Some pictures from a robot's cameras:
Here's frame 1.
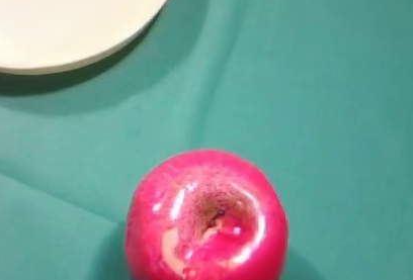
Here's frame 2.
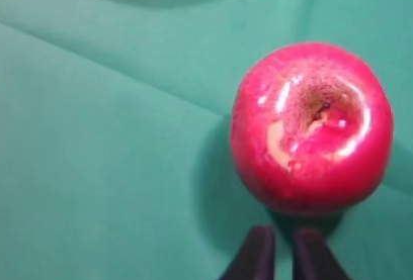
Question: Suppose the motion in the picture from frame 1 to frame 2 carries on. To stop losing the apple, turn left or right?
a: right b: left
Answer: a

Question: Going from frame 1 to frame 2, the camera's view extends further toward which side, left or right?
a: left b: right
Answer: a

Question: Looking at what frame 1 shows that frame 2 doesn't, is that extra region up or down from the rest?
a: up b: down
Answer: a

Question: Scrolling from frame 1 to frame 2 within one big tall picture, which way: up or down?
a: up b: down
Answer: b

